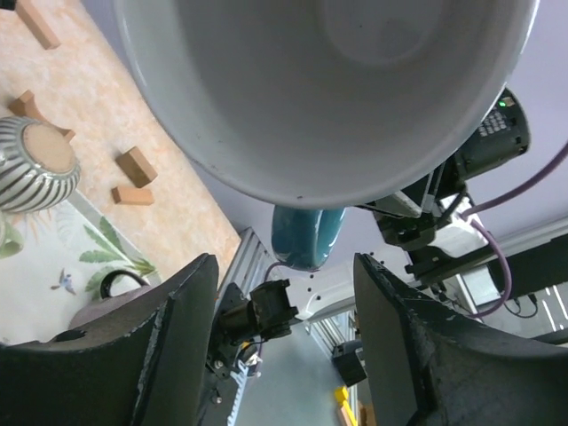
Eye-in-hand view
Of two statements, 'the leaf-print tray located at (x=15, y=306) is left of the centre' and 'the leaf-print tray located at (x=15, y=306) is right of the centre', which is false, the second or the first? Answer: The second.
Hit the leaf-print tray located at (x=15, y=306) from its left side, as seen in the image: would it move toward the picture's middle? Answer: Yes.
